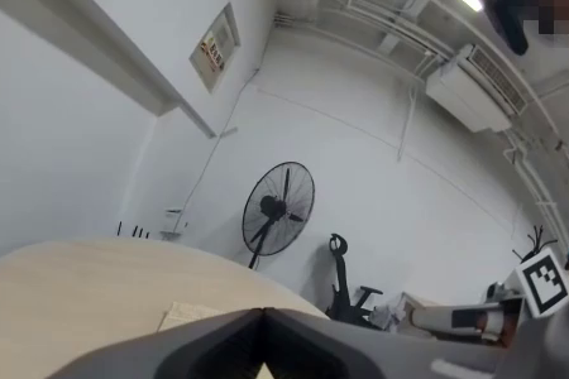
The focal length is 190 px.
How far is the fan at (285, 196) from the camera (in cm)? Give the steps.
Actual span ≈ 78.2 cm
Endpoints: (252, 252), (303, 166)
Span in the image = sqrt((303 - 252)^2 + (252 - 166)^2) = 100 px
Distance = focal length * actual span / span in the image = 190 * 78.2 / 100 = 148.6 cm
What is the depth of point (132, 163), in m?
1.057
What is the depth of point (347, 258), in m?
1.791
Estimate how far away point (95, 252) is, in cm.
44.6
